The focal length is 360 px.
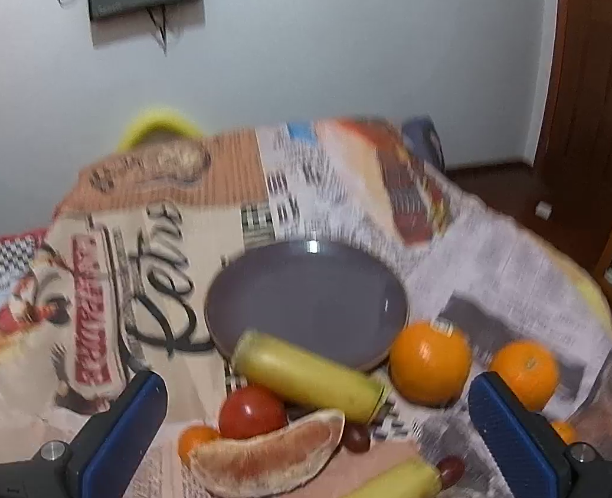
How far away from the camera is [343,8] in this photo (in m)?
1.22

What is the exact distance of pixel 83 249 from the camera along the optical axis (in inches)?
16.83

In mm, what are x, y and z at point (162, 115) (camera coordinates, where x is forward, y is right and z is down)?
(1225, -541, -505)

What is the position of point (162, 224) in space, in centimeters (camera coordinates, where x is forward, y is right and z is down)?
(46.4, -19.4, -3.5)

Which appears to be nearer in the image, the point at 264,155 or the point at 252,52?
the point at 264,155

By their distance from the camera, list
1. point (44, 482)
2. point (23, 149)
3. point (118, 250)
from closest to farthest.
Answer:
point (44, 482)
point (118, 250)
point (23, 149)

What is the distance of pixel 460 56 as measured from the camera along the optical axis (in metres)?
1.50

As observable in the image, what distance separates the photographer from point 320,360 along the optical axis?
0.25 meters

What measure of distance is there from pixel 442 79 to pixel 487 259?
4.857ft

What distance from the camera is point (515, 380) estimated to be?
9.37 inches

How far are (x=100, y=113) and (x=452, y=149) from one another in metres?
1.71

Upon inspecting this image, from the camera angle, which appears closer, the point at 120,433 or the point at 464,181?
the point at 120,433

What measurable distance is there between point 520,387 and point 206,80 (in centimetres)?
135.3

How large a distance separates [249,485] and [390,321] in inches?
7.60

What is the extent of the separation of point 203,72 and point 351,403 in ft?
4.29

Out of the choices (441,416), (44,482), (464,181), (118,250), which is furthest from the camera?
(464,181)

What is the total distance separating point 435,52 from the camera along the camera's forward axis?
57.15 inches

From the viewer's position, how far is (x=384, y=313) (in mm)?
340

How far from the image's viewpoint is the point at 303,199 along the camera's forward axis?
1.713 ft

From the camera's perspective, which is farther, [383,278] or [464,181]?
[464,181]

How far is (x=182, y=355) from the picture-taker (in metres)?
0.30

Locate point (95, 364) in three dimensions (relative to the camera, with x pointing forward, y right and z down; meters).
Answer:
(0.294, -0.204, 0.108)

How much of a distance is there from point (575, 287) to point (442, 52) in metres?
1.51
